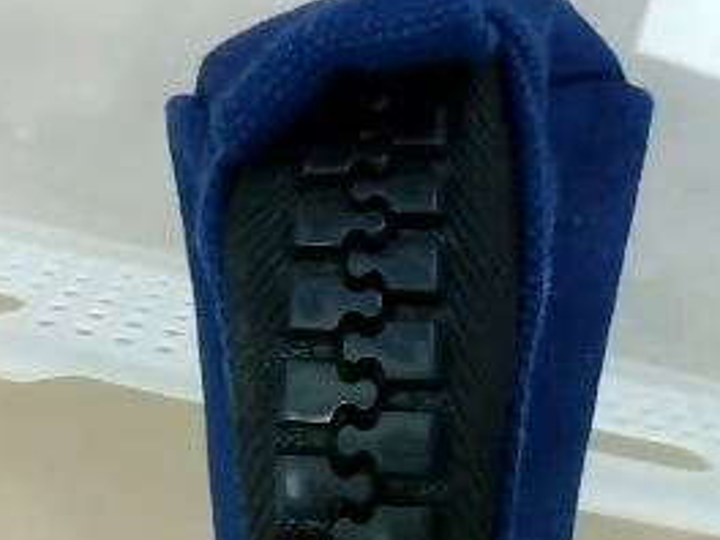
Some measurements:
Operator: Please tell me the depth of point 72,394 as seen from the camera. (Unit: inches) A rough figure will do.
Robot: Around 14 in
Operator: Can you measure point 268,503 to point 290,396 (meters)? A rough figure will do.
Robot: Around 0.01 m
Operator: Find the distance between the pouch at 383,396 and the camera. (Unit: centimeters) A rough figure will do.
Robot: Around 8 cm
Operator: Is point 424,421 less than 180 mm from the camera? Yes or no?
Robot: Yes
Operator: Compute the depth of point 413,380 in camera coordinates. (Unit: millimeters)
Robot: Around 79 mm
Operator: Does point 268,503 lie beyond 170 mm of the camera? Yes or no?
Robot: No
